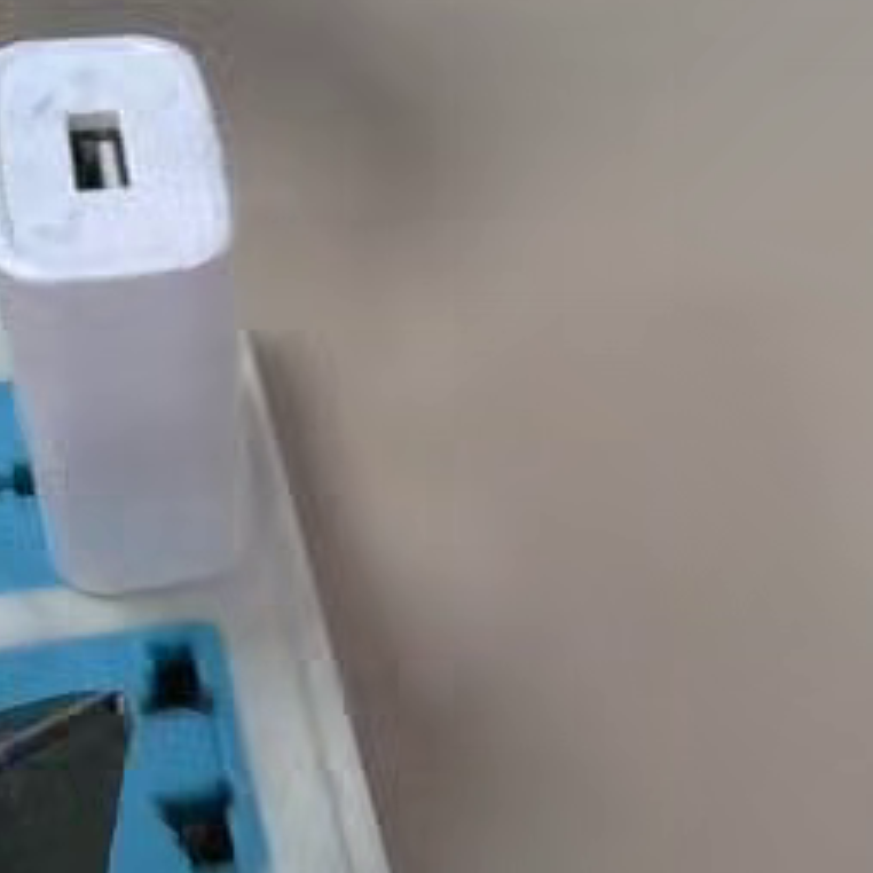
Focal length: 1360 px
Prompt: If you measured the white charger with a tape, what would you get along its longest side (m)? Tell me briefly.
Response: That's around 0.07 metres.

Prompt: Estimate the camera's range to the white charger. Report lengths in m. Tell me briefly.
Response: Looks like 0.14 metres.

